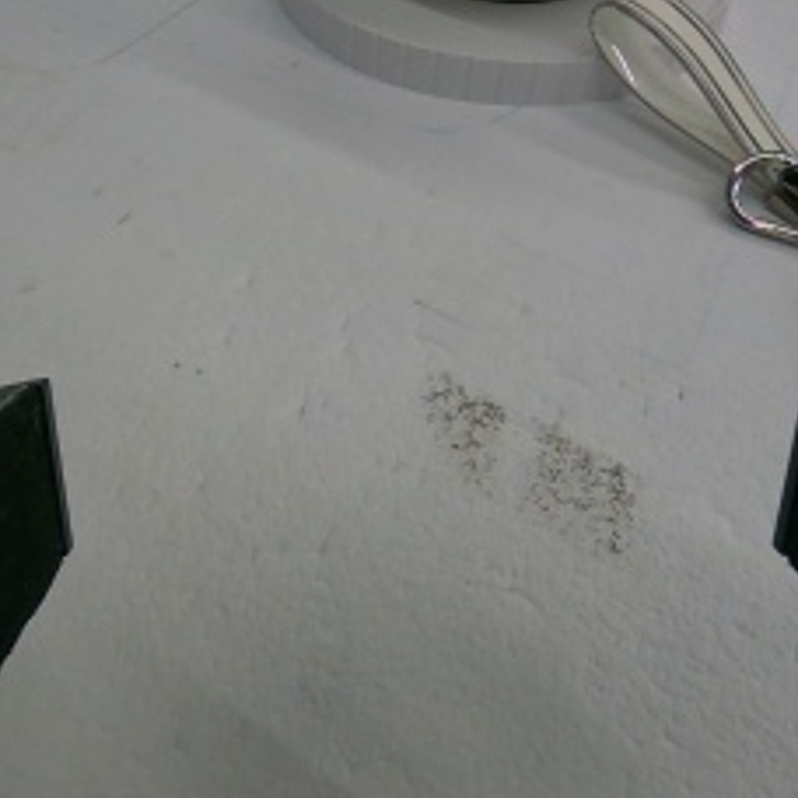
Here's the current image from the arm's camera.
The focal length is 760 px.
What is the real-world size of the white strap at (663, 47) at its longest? Approx. 60 millimetres
